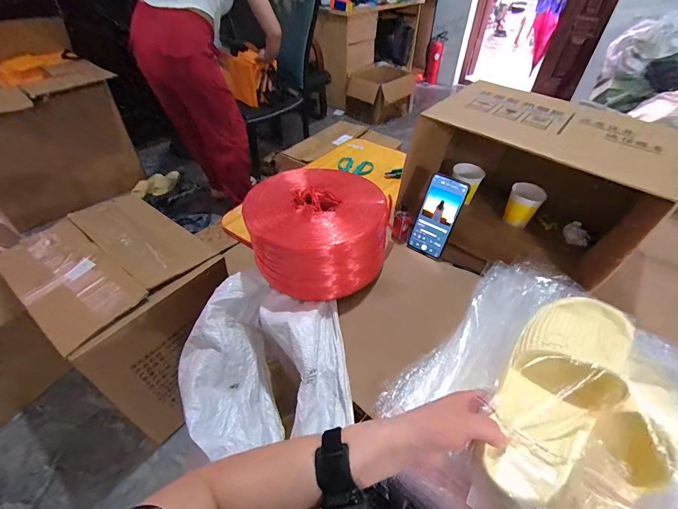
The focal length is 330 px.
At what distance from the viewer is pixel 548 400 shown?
1.107 feet

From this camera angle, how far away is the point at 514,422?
0.343 meters

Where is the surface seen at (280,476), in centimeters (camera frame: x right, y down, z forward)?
(-6.1, 23.1, 34.9)

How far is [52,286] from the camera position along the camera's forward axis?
0.754 meters

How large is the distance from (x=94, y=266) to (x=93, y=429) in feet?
2.226

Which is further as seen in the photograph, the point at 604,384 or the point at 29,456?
the point at 29,456

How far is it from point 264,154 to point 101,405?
146.6 centimetres

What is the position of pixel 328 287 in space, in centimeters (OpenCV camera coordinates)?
(-1.9, 5.9, 59.9)

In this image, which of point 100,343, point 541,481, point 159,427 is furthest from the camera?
point 159,427

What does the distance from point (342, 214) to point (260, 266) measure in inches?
7.01

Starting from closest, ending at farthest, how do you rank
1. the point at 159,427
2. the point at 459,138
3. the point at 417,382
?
the point at 417,382 → the point at 459,138 → the point at 159,427

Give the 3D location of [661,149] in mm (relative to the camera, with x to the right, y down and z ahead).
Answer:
(538, -174, 558)

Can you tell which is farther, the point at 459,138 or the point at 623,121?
the point at 459,138

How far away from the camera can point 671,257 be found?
2.495 ft

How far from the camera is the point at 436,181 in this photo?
64.5 centimetres

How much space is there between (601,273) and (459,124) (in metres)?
0.354

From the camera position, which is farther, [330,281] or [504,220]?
[504,220]

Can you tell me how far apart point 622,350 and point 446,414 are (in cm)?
19.6

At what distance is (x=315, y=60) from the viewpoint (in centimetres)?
256.3

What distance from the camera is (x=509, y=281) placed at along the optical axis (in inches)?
23.18

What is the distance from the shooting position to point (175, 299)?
2.638 ft

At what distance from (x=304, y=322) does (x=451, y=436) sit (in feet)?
0.882

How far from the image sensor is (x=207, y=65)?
140.0 centimetres
